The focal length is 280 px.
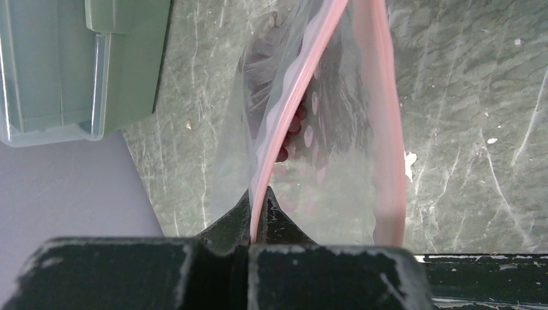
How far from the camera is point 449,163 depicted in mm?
312

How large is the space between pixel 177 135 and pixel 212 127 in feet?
0.278

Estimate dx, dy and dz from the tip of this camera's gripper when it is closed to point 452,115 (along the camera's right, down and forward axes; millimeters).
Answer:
(198, -62, 148)

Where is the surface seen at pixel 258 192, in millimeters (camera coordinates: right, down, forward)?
(-6, 15, 113)

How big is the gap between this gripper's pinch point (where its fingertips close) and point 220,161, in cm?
32.8

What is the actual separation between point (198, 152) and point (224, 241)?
425 millimetres

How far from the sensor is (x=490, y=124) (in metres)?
0.284

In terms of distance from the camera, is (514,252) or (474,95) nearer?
(474,95)

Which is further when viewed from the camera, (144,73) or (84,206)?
(84,206)

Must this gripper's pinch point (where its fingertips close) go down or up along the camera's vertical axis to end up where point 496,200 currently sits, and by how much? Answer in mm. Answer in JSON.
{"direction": "down", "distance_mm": 30}

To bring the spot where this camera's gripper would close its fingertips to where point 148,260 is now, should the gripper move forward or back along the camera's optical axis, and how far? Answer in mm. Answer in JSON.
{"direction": "back", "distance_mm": 117}

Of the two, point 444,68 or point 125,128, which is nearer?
point 444,68

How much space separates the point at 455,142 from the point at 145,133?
1.648ft

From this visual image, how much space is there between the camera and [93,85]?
0.376 metres

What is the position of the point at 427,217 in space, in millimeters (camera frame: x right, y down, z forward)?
(190, 75, 341)

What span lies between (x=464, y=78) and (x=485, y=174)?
10.6 centimetres

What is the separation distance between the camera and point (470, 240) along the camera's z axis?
325 millimetres

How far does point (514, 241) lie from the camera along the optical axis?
30.5 cm

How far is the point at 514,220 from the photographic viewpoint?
0.982 feet

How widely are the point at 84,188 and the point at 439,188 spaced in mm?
580

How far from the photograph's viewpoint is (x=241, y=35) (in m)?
0.382

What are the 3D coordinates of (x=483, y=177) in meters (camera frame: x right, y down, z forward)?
(0.229, 0.023, 0.301)

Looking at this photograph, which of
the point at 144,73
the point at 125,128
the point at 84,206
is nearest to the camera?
the point at 144,73

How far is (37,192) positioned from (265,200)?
1.690 feet

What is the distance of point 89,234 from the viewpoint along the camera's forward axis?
20.07 inches

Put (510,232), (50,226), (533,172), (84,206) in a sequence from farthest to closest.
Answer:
(84,206), (50,226), (510,232), (533,172)

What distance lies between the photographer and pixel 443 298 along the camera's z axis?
1.176 feet
